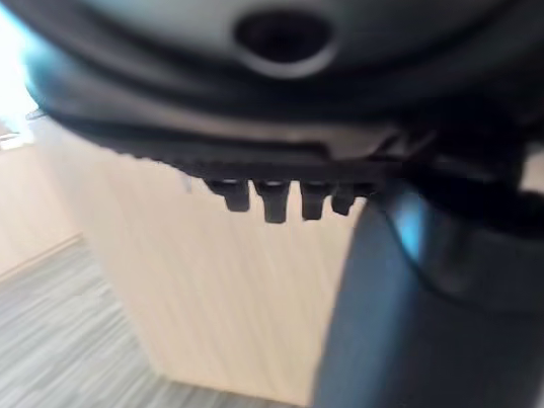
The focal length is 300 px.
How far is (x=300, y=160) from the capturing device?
0.210 feet

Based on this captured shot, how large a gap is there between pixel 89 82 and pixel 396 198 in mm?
63

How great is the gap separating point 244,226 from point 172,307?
1.268ft

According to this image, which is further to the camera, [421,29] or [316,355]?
[316,355]

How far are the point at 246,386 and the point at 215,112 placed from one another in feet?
3.07

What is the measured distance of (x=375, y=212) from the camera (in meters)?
0.06

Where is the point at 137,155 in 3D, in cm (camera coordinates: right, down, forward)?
(-3.2, -1.1, 7.9)

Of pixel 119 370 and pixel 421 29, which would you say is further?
pixel 119 370

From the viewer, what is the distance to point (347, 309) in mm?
61

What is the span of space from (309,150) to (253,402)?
0.96 m

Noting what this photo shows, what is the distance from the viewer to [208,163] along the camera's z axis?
75 mm

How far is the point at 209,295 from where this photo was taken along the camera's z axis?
687mm

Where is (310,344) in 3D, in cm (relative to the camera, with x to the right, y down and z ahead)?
(8.3, 30.8, 62.9)

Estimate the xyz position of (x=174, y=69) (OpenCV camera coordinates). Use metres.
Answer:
(-0.018, -0.025, 0.060)

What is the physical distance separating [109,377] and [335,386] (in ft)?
4.51

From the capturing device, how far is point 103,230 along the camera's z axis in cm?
74.0

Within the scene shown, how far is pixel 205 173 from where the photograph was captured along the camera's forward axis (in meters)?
0.08

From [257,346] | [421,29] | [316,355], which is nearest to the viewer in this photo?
[421,29]

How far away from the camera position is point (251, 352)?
73.4 cm

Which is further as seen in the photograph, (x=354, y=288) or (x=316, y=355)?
(x=316, y=355)

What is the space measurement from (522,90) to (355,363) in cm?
5.8

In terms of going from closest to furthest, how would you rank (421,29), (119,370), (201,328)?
(421,29), (201,328), (119,370)

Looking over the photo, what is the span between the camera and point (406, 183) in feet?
0.18
